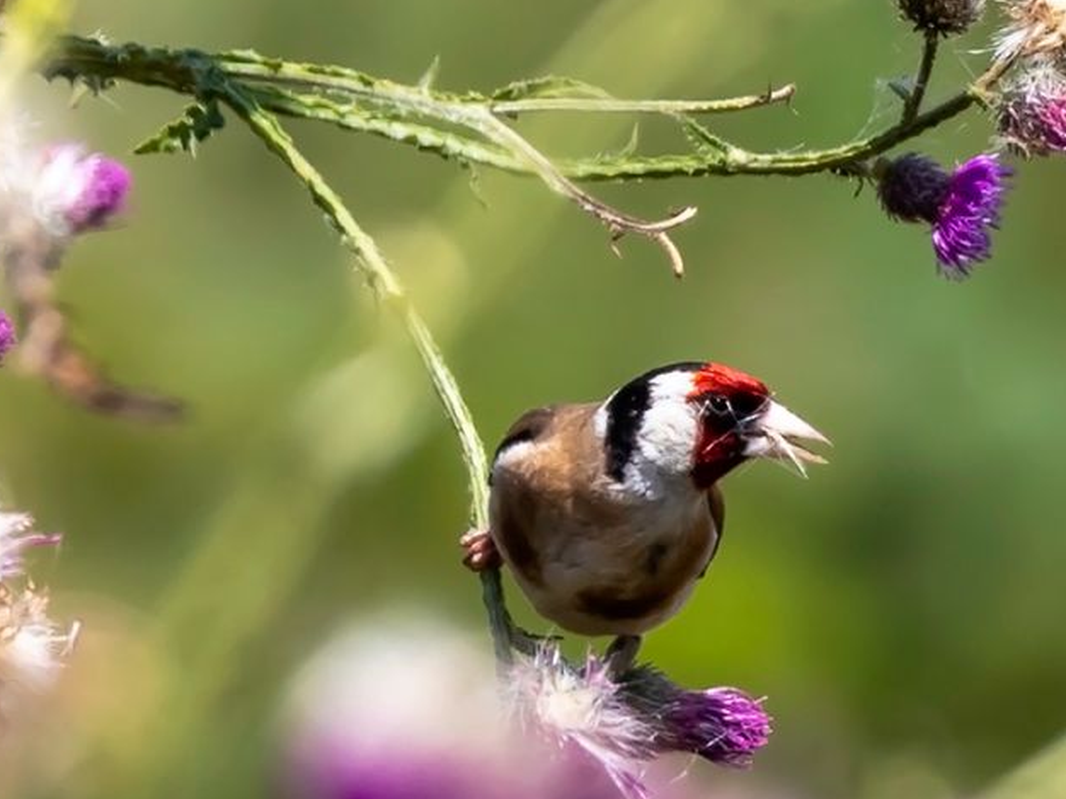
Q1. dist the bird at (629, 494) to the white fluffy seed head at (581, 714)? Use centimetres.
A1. ~17.0 centimetres

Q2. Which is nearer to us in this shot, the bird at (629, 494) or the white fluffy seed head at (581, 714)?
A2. the white fluffy seed head

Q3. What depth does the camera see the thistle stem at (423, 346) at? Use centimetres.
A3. ~51.2 centimetres

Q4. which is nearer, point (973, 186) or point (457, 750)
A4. point (457, 750)

